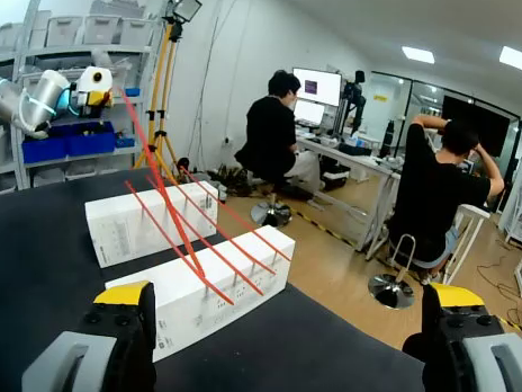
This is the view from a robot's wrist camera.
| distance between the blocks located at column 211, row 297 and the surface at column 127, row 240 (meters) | 0.2 |
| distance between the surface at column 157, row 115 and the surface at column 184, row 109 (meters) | 0.4 |
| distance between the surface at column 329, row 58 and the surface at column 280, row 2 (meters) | 1.7 |
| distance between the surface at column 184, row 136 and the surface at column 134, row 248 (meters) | 2.4 |
